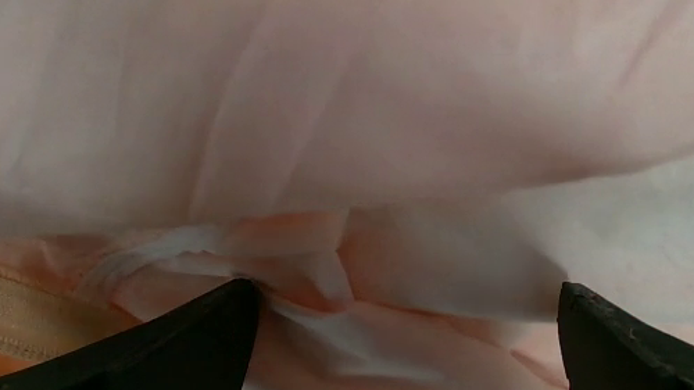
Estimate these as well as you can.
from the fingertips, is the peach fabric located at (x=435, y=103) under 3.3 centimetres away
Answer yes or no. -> No
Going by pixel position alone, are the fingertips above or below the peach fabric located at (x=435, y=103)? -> Below
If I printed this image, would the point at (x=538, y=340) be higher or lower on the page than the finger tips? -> Lower
